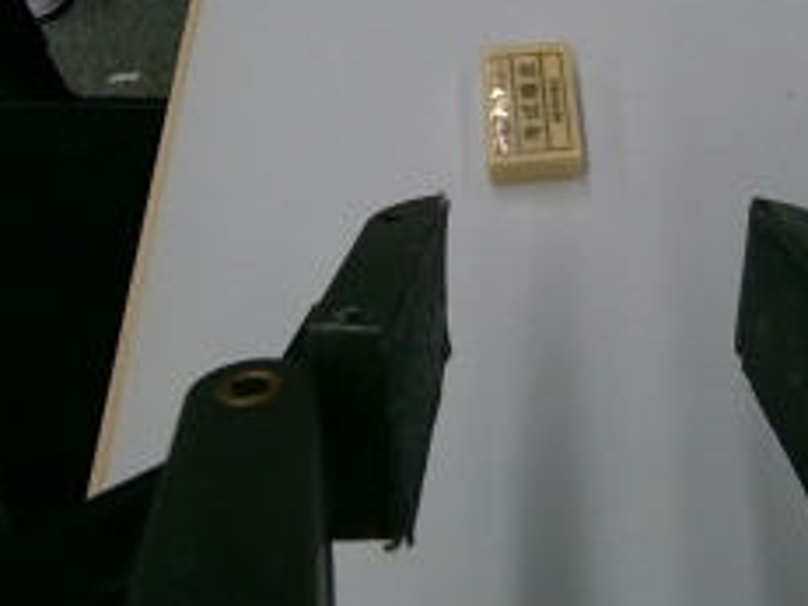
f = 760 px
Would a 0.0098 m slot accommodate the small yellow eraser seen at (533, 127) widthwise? No
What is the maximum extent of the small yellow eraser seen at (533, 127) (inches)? Approximately 1.3 in
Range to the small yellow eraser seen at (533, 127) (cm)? Approximately 18.3 cm
